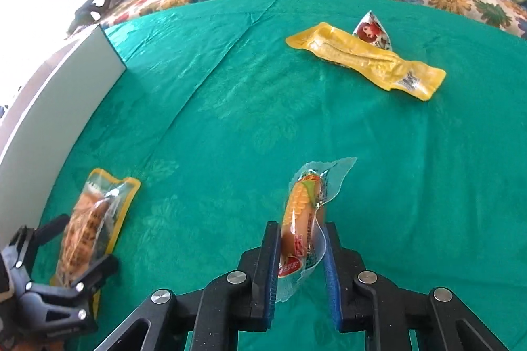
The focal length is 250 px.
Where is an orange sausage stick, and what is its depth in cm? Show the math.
Position in the image: (304, 201)
Edge pixels: (284, 212), (314, 218)
Size in pixels = √((314 - 284)² + (218 - 212)²) = 31 px
True size ≈ 1.6 cm
Distance from the camera = focal length × true size / size in pixels = 250 × 1.6 / 31 = 12.9 cm
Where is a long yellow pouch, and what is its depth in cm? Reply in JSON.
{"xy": [382, 66], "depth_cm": 21.1}
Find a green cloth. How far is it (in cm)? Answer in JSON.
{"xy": [486, 190], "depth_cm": 15.4}
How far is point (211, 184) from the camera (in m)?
0.192
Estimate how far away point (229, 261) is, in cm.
15.8
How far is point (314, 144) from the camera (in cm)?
19.7
